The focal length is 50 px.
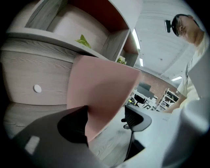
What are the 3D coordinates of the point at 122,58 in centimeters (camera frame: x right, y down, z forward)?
(9.8, -13.9, 26.4)

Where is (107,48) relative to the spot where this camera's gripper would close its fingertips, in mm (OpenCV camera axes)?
(2, -234, 126)

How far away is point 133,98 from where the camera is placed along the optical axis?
188.1cm

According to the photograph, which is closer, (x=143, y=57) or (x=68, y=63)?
(x=68, y=63)

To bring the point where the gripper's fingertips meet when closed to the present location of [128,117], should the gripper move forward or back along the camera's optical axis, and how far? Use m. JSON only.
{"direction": "back", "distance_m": 0.024}

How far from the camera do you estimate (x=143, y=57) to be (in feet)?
8.404

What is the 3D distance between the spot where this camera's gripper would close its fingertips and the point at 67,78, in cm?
24.6

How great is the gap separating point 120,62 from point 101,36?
0.608 feet

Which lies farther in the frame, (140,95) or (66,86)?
(140,95)

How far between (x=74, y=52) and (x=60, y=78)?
0.147 metres

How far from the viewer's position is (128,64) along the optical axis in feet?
1.298

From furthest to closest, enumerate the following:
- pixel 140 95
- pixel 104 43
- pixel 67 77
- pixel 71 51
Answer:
pixel 140 95 > pixel 104 43 > pixel 67 77 > pixel 71 51

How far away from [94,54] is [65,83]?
0.733 ft

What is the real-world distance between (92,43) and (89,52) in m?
0.151

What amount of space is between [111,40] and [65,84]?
1.126 ft

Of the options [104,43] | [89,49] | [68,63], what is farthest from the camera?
[104,43]

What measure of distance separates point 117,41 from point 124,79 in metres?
0.231

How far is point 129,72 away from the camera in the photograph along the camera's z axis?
7.0cm

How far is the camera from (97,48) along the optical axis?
243mm

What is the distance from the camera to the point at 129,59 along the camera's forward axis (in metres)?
0.390

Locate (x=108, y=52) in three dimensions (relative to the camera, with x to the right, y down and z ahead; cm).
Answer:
(1.6, -15.0, 22.7)

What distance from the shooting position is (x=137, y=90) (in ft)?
6.234

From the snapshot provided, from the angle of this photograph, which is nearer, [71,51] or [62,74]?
[71,51]

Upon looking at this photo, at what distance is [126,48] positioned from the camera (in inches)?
13.47

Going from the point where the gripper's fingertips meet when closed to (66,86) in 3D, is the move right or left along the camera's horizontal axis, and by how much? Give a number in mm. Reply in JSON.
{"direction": "left", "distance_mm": 223}

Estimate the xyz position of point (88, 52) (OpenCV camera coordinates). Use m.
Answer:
(-0.046, -0.082, 0.118)

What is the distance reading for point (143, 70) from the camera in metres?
3.882
